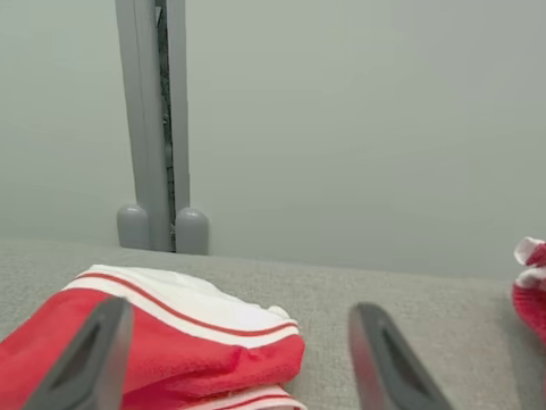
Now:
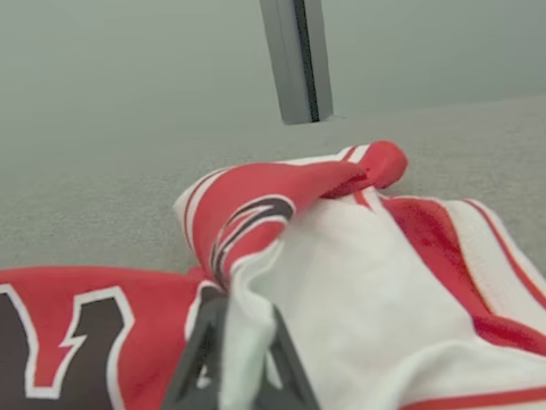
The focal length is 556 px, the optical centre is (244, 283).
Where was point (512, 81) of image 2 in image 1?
[364, 210]
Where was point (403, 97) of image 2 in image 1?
[260, 203]
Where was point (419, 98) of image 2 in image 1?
[275, 207]
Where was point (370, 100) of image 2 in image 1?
[227, 200]
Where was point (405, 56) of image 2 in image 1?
[265, 165]
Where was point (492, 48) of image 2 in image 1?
[348, 176]
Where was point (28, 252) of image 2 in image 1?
out of view
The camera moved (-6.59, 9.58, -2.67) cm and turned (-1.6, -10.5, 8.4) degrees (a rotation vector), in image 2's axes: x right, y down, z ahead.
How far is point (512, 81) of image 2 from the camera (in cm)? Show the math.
In image 1: (364, 210)
Lens distortion: small
Corrected for the turn = (364, 210) rotated by (1.6, 10.5, -8.4) degrees = (463, 164)
Shift in y = 164 - 81 = 83 px
Pixels from centre = 164 - 283 = -119 px
Depth = (focal length * move down - pixels from centre * move ahead) / shift = (556 * 9.58 - (-119) * (-2.67)) / 83 = (5326.48 - 317.73) / 83 = 5008.75 / 83 = 60.3 cm
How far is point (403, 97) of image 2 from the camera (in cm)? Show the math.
In image 1: (260, 203)
Lens distortion: small
Corrected for the turn = (260, 203) rotated by (1.6, 10.5, -8.4) degrees = (350, 176)
Shift in y = 176 - 97 = 79 px
Pixels from centre = 176 - 283 = -107 px
Depth = (focal length * move down - pixels from centre * move ahead) / shift = (556 * 9.58 - (-107) * (-2.67)) / 79 = (5326.48 - 285.69) / 79 = 5040.79 / 79 = 63.8 cm
